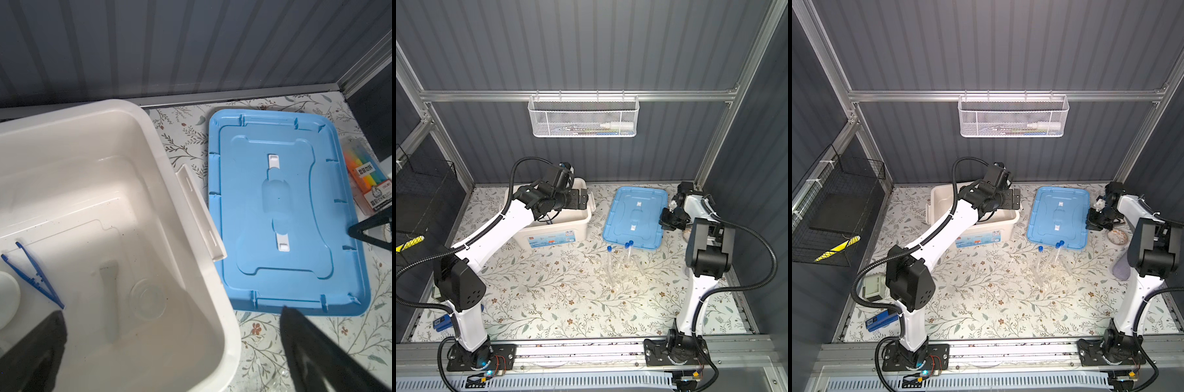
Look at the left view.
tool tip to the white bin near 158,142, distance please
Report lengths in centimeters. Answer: 14.6 cm
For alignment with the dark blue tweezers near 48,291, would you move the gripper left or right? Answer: Left
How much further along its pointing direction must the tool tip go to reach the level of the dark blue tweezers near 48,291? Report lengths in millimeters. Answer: 148 mm
